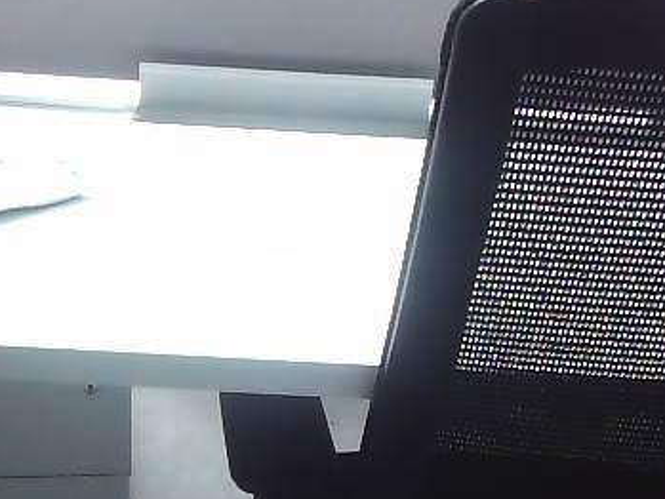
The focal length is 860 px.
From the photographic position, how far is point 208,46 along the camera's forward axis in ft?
3.562

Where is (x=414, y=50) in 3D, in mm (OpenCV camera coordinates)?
(102, -250, 1130)

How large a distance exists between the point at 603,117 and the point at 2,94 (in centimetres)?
83.5

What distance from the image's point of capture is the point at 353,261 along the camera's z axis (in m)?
0.664

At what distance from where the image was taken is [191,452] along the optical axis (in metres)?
1.507

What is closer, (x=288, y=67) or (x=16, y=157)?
(x=16, y=157)

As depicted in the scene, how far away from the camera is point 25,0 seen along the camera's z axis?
1.028 metres

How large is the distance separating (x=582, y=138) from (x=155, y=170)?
502 mm

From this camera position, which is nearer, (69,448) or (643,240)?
(643,240)

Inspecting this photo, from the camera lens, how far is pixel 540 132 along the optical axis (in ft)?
1.318

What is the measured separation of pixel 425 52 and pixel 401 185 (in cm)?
33.3

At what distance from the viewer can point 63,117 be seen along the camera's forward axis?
972 mm

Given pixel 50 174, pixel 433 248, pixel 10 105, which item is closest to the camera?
pixel 433 248

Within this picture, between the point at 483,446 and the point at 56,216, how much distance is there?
38.1cm

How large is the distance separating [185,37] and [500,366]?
736mm

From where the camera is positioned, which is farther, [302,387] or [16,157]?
[16,157]

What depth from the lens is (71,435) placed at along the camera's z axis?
2.528 ft

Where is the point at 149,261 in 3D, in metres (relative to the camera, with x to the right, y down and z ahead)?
(-0.133, 0.009, 0.620)

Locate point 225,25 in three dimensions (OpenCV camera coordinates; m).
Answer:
(-0.132, -0.274, 1.078)

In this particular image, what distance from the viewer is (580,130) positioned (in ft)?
1.325

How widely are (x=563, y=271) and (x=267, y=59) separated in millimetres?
732

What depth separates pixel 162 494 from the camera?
1.388 meters

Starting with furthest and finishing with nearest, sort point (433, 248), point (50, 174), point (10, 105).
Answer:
point (10, 105), point (50, 174), point (433, 248)
